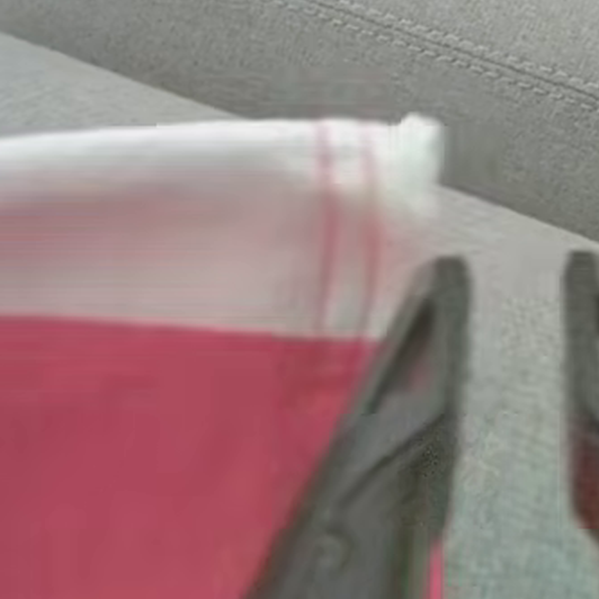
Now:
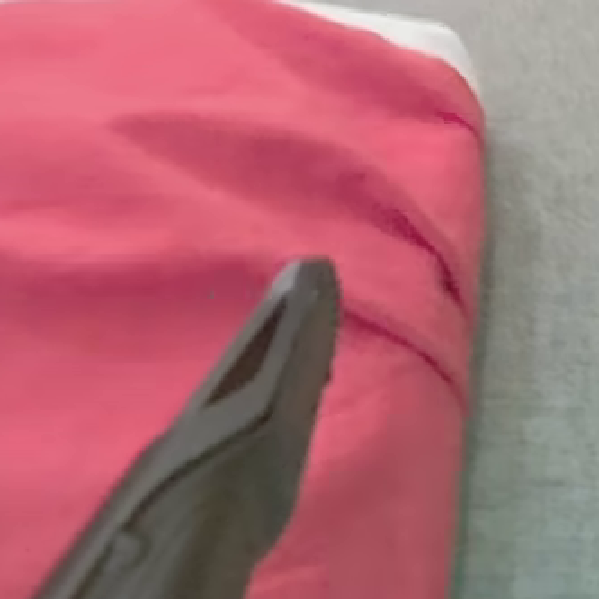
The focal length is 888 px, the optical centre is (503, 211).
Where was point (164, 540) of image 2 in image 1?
on the gripper
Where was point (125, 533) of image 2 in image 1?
on the gripper
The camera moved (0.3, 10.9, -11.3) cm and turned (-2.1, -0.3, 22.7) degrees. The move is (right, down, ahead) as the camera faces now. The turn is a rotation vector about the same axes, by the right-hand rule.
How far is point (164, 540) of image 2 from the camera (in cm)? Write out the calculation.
Same point in image 1: it moves with the camera, so can't triangulate
Depth ~ 6.9 cm
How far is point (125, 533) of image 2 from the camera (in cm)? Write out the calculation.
Same point in image 1: it moves with the camera, so can't triangulate
Depth ~ 7.0 cm
